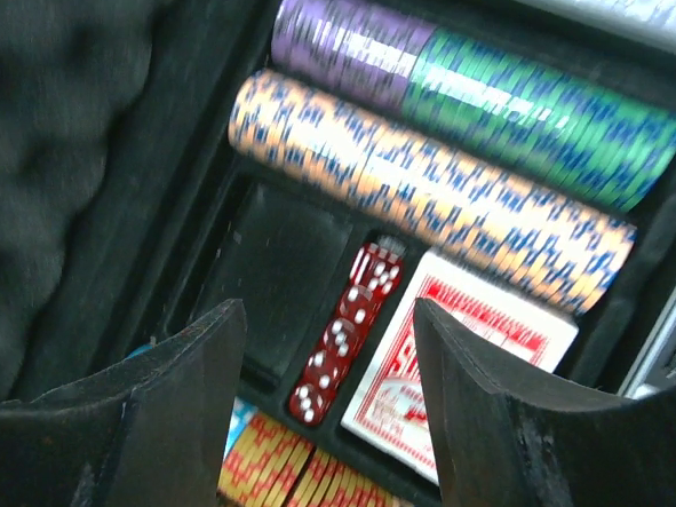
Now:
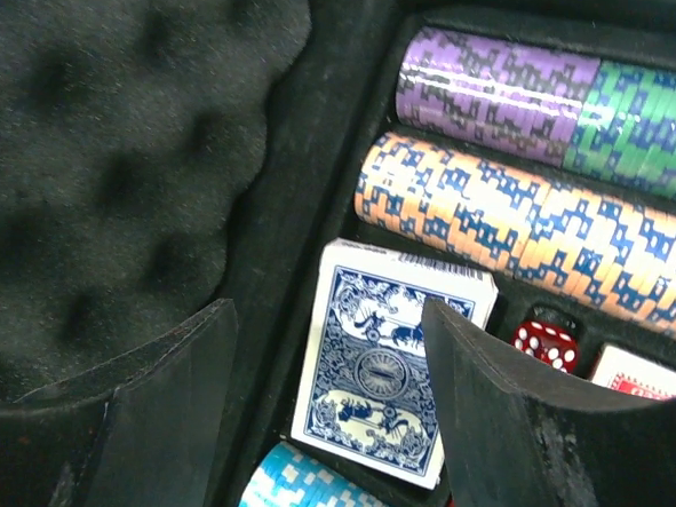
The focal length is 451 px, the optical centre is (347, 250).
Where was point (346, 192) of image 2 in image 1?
[221, 120]
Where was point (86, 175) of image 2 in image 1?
out of view
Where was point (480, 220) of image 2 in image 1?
[328, 152]
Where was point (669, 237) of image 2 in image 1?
[466, 174]
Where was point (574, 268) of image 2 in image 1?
[395, 196]
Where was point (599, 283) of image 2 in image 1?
[413, 210]
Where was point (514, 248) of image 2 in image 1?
[352, 177]
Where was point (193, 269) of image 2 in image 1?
[72, 174]
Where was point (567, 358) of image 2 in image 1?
[392, 275]
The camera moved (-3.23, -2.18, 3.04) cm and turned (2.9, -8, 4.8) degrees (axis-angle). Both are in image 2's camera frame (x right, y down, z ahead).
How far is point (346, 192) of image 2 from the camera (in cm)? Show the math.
Match in image 1: (221, 120)
Lens distortion: small
Corrected for the turn = (221, 120) rotated by (-2.9, 8, -4.8) degrees = (279, 156)
Shift in x = 279 − 346 = -67 px
Pixels from centre = 279 − 347 = -68 px
Depth = (focal length × move right − pixels from centre × move ahead) / shift = (451 × (-3.23) − (-68) × 3.04) / (-67) = (-1456.73 − (-206.72)) / (-67) = -1250.01 / (-67) = 18.7 cm
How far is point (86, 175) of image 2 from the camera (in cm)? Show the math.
Match in image 1: out of view, so can't triangulate
Estimated depth ≈ 14.3 cm
